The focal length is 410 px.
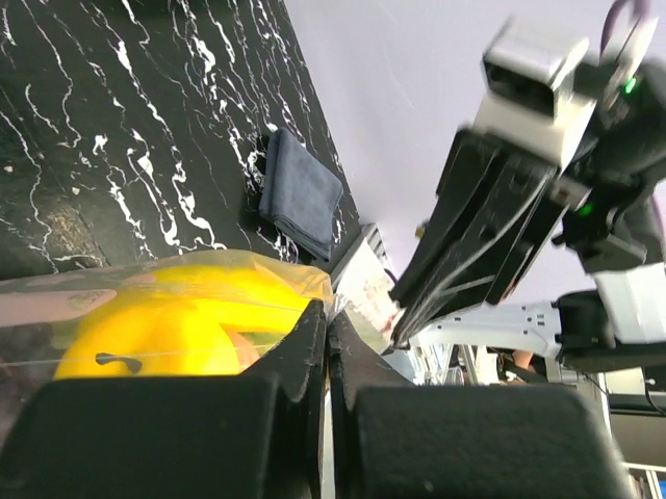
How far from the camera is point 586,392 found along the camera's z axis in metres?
0.975

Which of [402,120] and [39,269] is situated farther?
[402,120]

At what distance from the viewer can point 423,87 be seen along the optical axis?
28.65 inches

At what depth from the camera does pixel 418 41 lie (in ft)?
2.267

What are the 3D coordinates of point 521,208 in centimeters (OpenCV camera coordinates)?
(10.0, -2.4, 21.6)

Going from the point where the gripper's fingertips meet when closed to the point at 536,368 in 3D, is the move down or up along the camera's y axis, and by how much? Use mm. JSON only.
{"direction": "down", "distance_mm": 410}

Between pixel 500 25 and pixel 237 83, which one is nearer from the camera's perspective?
pixel 237 83

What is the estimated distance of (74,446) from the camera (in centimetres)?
3.1

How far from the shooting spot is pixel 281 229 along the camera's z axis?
567 millimetres

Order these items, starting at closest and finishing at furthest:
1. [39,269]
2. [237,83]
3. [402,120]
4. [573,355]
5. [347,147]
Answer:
1. [39,269]
2. [573,355]
3. [237,83]
4. [402,120]
5. [347,147]

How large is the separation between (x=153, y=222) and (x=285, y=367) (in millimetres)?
371

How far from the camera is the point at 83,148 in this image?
0.357 metres

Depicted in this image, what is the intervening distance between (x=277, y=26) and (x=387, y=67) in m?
0.205

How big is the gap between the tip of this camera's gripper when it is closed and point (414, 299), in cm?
9.8

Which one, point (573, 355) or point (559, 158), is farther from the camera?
point (573, 355)

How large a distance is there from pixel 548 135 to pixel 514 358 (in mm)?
1499

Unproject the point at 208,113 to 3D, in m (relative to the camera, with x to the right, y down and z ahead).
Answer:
(-0.155, -0.172, 0.498)

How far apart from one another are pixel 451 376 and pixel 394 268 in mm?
465

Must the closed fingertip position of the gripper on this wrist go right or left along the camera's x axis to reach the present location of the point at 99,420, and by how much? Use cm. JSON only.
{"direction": "left", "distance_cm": 1.7}

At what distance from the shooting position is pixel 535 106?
218mm

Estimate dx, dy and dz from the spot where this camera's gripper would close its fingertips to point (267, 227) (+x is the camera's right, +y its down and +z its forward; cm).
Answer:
(-9.2, -5.6, 42.1)

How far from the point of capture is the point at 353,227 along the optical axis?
0.823 meters

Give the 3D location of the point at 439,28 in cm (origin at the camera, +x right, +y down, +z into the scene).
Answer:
(17.5, -37.6, 67.1)

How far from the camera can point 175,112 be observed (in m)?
0.452

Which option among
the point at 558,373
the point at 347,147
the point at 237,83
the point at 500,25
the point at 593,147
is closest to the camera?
the point at 593,147

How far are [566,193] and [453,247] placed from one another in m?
0.067
